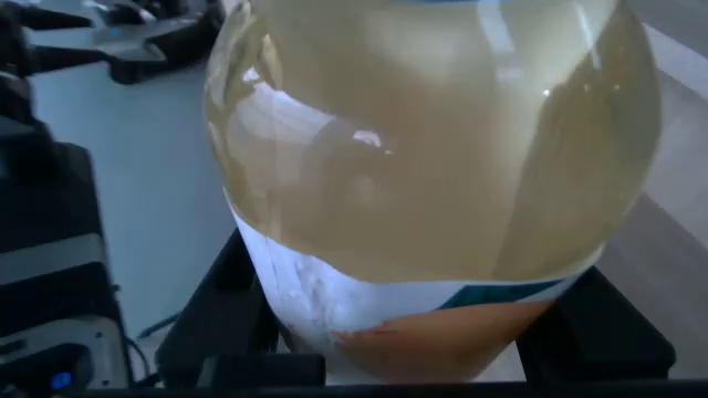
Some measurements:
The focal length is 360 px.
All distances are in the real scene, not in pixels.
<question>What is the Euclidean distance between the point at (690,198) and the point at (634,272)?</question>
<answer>128mm</answer>
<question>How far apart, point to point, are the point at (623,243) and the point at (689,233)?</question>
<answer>91mm</answer>
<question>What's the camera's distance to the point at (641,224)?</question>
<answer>519mm</answer>
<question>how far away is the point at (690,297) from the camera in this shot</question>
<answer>451mm</answer>
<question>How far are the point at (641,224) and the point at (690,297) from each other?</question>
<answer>110mm</answer>
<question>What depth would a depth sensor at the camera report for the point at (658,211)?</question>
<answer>527mm</answer>
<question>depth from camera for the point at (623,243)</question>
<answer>498mm</answer>
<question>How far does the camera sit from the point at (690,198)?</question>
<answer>480mm</answer>
